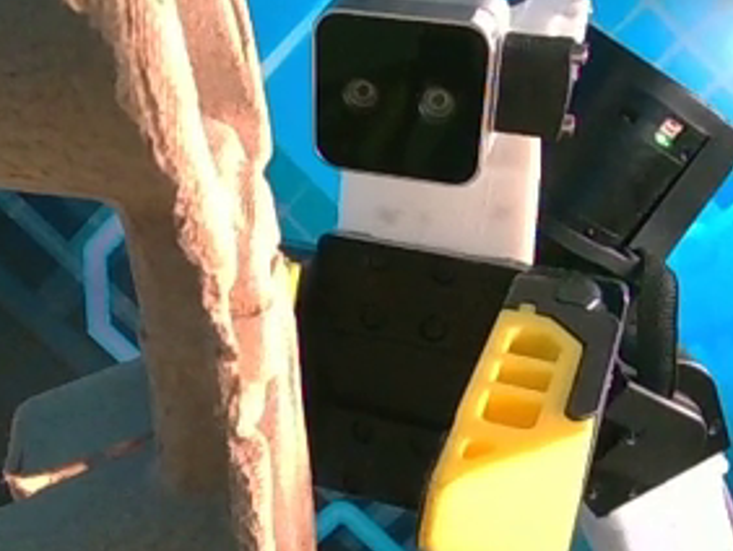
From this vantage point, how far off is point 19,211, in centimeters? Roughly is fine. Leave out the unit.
75
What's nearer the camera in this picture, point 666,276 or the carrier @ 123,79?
carrier @ 123,79
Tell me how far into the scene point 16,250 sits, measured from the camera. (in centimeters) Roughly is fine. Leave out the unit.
75
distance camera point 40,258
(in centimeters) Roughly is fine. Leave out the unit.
75
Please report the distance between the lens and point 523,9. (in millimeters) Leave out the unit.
241
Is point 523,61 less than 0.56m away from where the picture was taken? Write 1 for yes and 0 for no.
1
